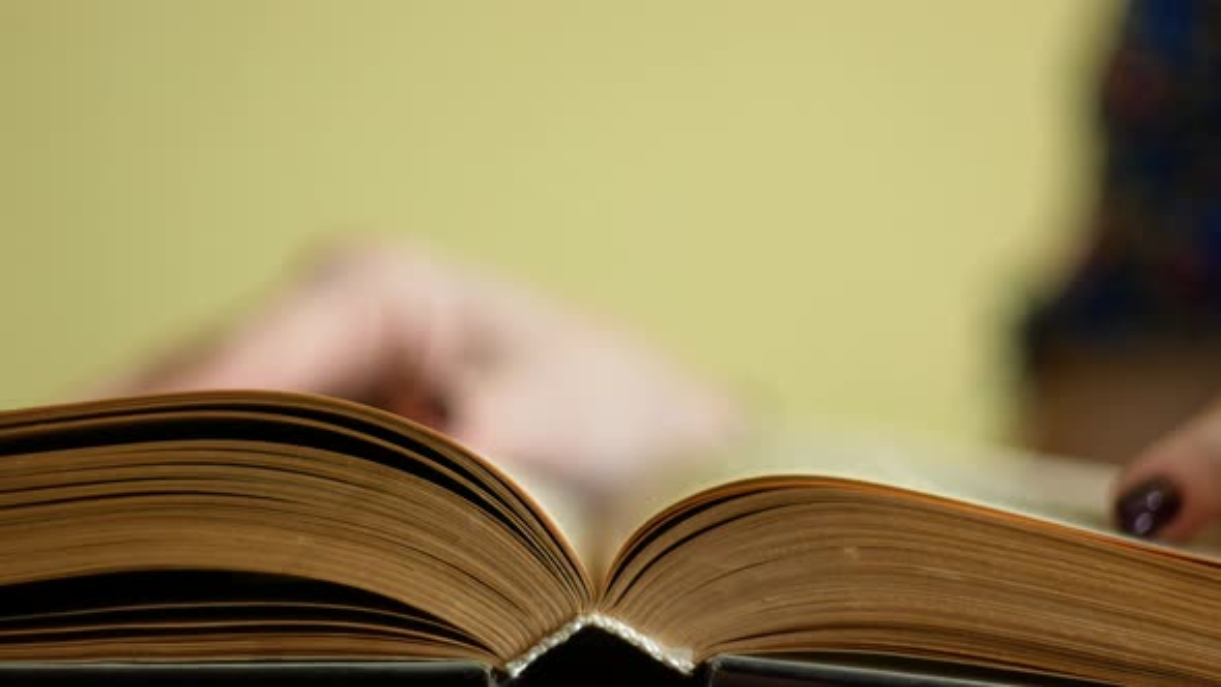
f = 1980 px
From the viewpoint of this photo, the book spine is 36.2 cm away.
